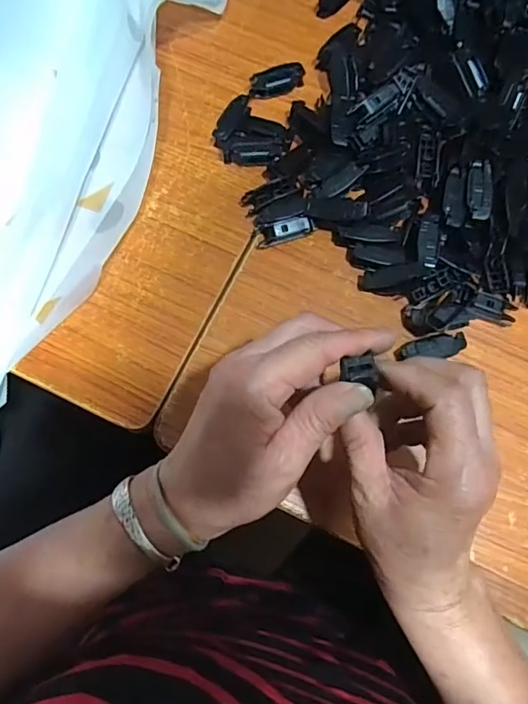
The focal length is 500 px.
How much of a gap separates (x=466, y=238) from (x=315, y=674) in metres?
0.318

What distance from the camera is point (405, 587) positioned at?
262 mm

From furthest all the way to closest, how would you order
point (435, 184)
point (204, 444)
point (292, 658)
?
point (435, 184) → point (292, 658) → point (204, 444)

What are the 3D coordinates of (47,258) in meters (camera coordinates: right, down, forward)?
(-0.167, -0.072, 0.389)

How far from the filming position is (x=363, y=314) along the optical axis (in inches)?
15.58

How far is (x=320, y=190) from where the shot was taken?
0.407m

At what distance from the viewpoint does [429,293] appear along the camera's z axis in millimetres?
393

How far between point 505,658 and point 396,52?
1.419ft

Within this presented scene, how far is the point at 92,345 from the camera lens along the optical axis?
0.387 m

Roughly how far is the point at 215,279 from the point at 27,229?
0.143 meters

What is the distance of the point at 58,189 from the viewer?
0.382 metres

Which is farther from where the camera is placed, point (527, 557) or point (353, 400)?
point (527, 557)

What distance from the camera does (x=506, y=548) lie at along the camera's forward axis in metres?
0.353

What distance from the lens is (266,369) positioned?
244 mm

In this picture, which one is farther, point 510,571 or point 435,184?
point 435,184

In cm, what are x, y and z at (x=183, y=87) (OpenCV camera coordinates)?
(-7.1, -23.3, 44.4)

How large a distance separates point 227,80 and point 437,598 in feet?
1.416

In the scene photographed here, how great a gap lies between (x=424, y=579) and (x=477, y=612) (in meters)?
0.039

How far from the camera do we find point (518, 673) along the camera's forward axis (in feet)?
0.862

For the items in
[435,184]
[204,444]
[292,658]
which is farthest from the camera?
[435,184]

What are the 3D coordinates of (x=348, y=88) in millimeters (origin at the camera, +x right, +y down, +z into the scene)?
(72, -223, 426)

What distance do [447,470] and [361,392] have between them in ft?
0.179

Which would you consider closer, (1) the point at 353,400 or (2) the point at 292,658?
(1) the point at 353,400
